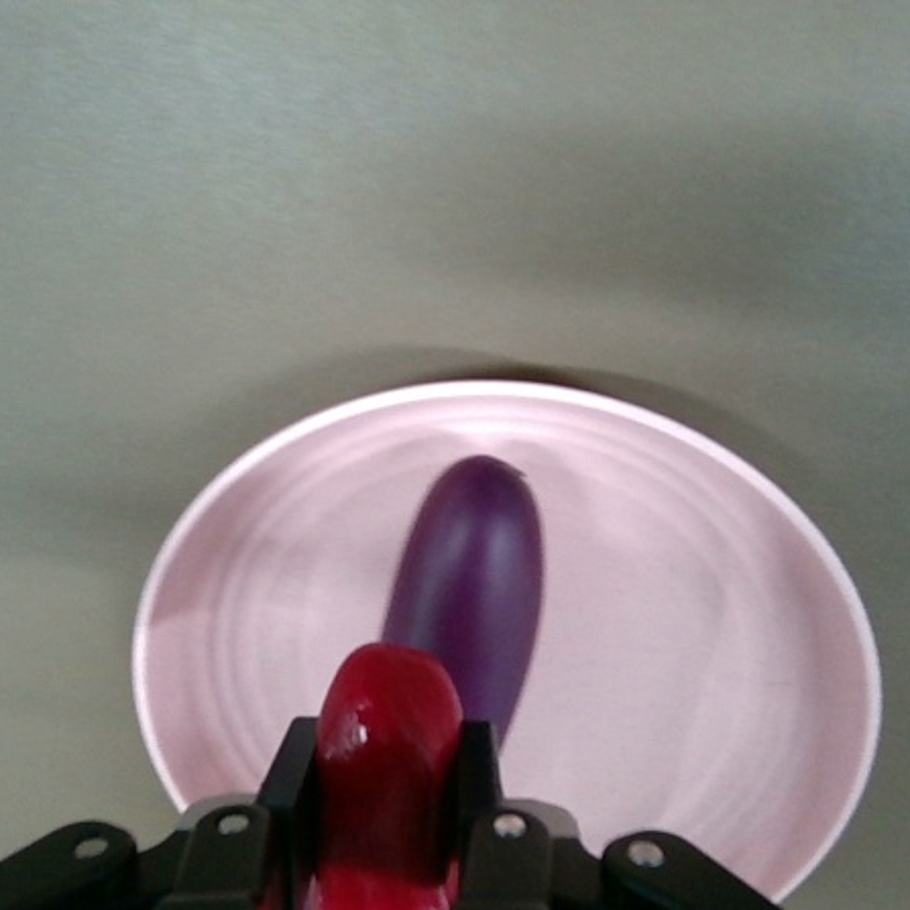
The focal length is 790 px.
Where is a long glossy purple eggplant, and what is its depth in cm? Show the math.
Position in the image: (467, 591)
Edges: (399, 568), (538, 609)
Apparent span = sqrt((538 - 399)^2 + (609 - 568)^2) = 145 px
Physical span: about 3.6 cm
Depth = focal length * physical span / apparent span = 790 * 3.6 / 145 = 19.6 cm
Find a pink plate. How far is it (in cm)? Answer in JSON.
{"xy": [703, 697], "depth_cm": 22.1}
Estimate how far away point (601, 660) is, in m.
0.222
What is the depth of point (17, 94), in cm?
18.5
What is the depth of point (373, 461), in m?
0.198
